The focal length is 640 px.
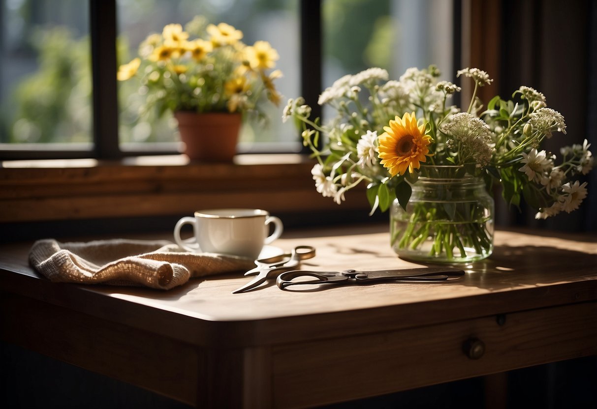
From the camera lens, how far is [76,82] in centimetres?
675

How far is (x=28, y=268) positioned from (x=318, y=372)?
1.86 feet

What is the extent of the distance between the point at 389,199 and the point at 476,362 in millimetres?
339

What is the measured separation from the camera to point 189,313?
0.82 m

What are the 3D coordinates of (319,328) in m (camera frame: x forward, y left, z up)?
(0.83, -0.03, -0.16)

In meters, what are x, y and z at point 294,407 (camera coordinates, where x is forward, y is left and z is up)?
(0.84, 0.01, -0.27)

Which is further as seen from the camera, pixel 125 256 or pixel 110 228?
pixel 110 228

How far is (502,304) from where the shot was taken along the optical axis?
0.95m

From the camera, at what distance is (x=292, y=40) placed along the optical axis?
22.9 feet

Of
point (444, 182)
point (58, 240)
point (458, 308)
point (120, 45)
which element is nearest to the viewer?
point (458, 308)

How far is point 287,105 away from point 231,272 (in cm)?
37

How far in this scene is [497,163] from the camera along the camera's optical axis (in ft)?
3.72

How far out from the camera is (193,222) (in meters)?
1.22

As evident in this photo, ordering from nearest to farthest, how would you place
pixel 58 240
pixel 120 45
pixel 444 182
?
pixel 444 182
pixel 58 240
pixel 120 45

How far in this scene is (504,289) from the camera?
961mm

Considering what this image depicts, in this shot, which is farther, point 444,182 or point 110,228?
point 110,228

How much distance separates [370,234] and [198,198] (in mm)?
431

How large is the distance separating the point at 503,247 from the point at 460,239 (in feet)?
0.75

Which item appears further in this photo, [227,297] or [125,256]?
[125,256]

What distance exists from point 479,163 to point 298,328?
444 mm

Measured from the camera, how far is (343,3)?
1088 cm

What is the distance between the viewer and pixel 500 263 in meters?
1.18

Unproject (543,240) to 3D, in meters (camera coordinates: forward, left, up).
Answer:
(1.45, -0.55, -0.08)
